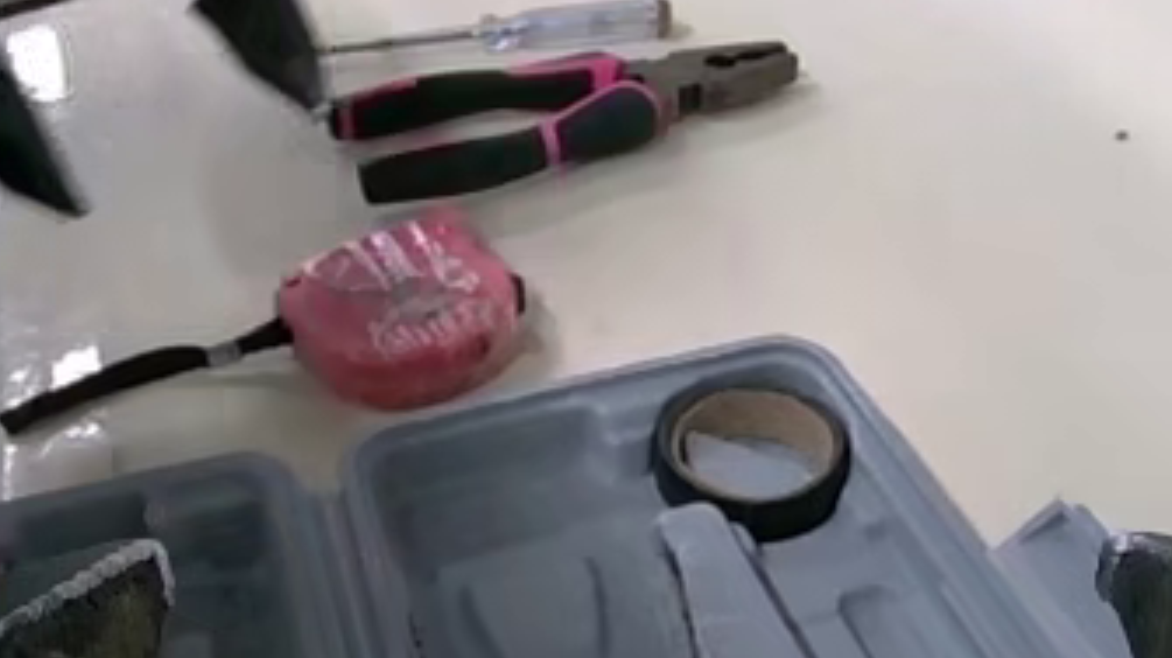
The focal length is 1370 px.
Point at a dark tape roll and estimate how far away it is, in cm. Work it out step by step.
Location: (718, 411)
Edge pixels: (655, 463), (848, 463)
Size in the image = 848 - 655 = 193 px
Real size: about 4.2 cm
Depth = focal length * real size / size in the image = 1370 * 4.2 / 193 = 29.8 cm
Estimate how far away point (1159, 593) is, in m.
0.09
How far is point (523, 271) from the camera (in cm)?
38.0
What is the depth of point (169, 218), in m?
0.41
